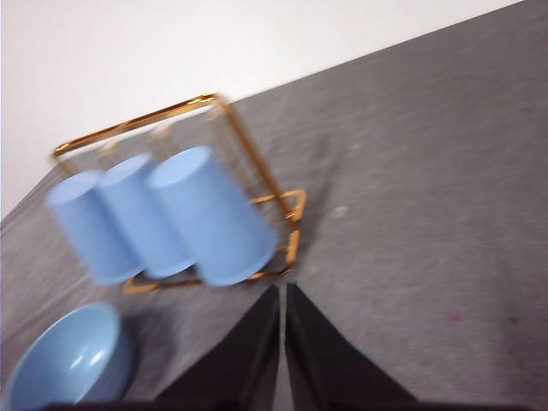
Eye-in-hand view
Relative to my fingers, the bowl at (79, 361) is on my left.
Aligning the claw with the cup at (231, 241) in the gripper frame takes 1.7in to the left and 3.0in down.
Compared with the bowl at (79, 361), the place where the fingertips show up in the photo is higher.
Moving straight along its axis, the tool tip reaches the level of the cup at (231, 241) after 7.6in.
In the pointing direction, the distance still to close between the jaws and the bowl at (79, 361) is 8.1in.
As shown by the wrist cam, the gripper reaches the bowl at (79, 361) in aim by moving down.
